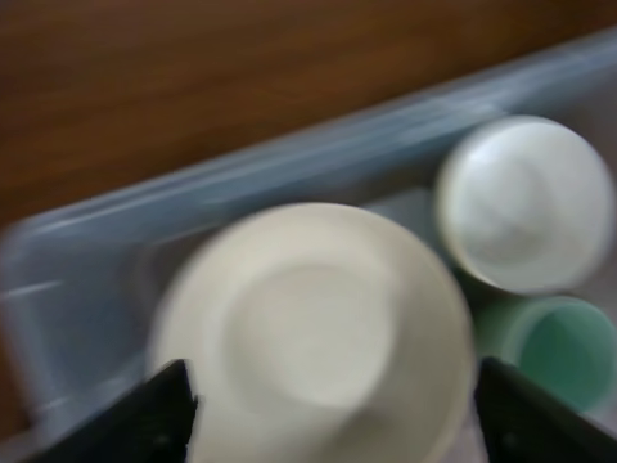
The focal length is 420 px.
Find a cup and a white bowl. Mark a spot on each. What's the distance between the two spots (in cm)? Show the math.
Cup: at (550, 335), depth ~ 30.4 cm
White bowl: at (314, 319), depth ~ 31.5 cm
Gap in the image plane ~ 17.4 cm
Depth gap = 31.5 - 30.4 = 1.1 cm
Straight-line distance = sqrt(gap in the image plane**2 + depth gap**2) = sqrt(17.4**2 + 1.1**2) = 17.4 cm
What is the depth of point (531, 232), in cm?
33.1
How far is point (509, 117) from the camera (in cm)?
28.4
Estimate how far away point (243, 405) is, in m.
0.300
